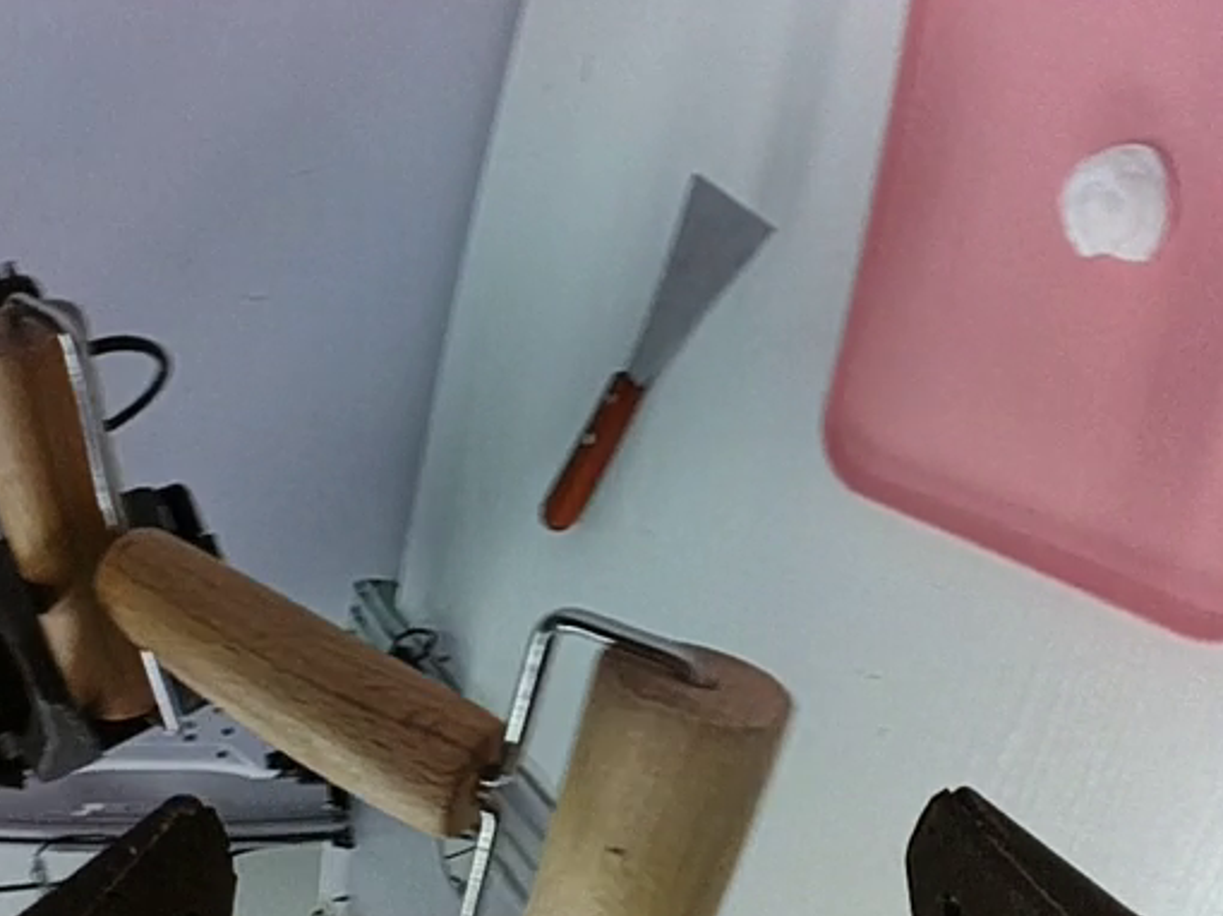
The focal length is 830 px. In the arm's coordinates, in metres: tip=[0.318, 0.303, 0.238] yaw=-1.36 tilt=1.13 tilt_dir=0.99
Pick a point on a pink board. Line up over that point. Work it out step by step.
Pink board: pixel (1125, 418)
Going straight down, the gripper lands at: (660, 831)
Offset right in the image ≈ -0.007 m, after correcting for the viewing angle (in raw pixels, the point is right of the landing spot)
Offset up in the image ≈ 0.091 m
Image right, in the arm's axes = (cos(yaw), sin(yaw)) = (cos(-1.36), sin(-1.36)) = (0.209, -0.978)
Image up, in the arm's axes = (-sin(yaw), cos(yaw)) = (0.978, 0.209)
Move = offset right * image right + offset up * image up = -0.007 * (0.209, -0.978) + 0.091 * (0.978, 0.209) = (0.088, 0.026) m
Target = tip + move = (0.318, 0.303) + (0.088, 0.026) = (0.406, 0.329) m
Length of the move = sqrt(0.088^2 + 0.026^2) = 0.092 m
Already lined up (within 0.02 m)? 0.092 >= 0.02, so no
